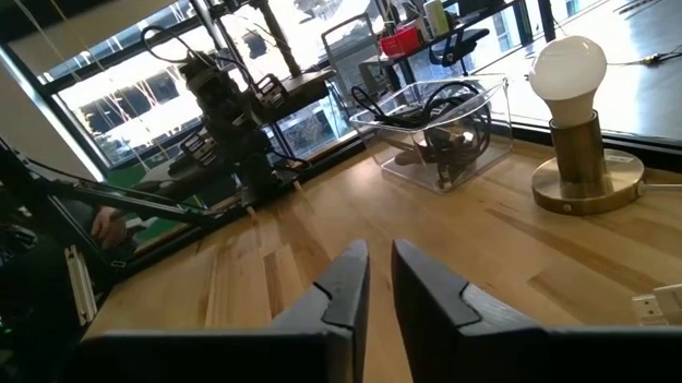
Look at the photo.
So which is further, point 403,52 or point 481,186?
Point 403,52
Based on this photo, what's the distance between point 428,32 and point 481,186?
~2.24 m
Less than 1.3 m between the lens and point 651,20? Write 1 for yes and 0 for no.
0
